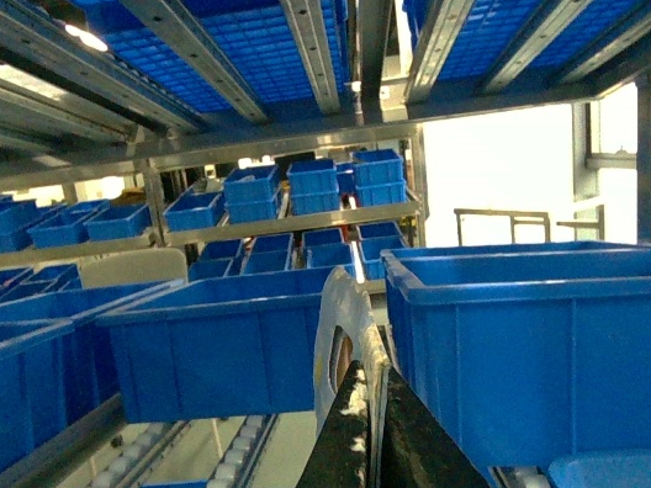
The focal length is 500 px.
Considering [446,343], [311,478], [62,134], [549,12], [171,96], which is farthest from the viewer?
[62,134]

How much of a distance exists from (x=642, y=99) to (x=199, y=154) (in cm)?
90.3

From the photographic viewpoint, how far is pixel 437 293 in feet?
1.385

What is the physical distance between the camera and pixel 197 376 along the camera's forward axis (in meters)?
0.698

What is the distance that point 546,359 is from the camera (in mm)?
427

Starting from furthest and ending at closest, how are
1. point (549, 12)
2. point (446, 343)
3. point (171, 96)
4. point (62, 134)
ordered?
1. point (62, 134)
2. point (171, 96)
3. point (549, 12)
4. point (446, 343)

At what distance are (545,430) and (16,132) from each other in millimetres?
973

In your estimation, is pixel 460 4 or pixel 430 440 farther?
pixel 460 4

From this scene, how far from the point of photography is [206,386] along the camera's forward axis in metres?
0.699

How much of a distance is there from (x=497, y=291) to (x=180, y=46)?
0.461m

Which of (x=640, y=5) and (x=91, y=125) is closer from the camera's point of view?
(x=640, y=5)

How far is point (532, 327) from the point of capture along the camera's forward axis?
0.425 meters

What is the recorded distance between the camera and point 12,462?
57.0cm

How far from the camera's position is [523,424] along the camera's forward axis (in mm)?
434

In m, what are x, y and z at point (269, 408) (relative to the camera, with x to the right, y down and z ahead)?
(-0.079, 0.234, 0.698)

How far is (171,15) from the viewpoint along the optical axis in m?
0.519

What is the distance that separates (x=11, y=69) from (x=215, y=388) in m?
0.511

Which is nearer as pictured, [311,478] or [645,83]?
[311,478]

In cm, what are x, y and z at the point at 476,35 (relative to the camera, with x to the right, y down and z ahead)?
(22.7, -31.4, 75.7)

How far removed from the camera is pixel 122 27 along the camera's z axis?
597mm

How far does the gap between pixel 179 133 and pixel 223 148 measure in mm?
114

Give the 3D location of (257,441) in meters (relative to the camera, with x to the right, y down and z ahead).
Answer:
(-0.089, 0.261, 0.643)

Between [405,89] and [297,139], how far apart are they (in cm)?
24.7
